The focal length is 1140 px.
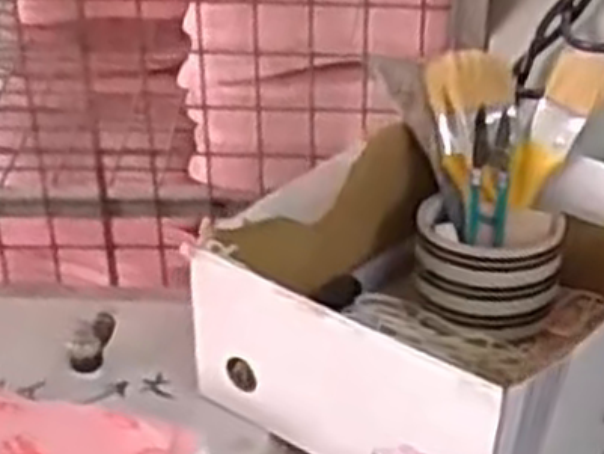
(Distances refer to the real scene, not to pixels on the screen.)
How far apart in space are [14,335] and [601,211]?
0.338m

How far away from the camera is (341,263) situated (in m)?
0.667

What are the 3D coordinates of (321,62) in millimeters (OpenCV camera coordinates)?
(16, -122, 859)

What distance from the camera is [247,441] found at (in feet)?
1.863

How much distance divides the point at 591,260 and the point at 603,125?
0.265ft

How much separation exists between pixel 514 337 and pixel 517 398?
16.1cm

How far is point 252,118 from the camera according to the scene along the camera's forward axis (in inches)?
34.83

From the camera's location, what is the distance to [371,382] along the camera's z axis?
51.0 cm

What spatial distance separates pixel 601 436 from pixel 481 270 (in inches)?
9.61

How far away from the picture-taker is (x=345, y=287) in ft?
2.155

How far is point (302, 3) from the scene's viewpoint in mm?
836

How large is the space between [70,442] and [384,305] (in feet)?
0.666

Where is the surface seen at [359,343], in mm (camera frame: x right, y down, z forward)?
(26, 52, 508)

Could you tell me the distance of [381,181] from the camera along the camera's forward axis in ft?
2.196

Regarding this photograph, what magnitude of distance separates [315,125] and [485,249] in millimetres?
283

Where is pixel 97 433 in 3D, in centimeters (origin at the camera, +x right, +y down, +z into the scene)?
(-9.2, 9.4, 53.2)

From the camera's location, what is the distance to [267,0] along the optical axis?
835mm

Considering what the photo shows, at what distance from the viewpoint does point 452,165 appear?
66.2cm
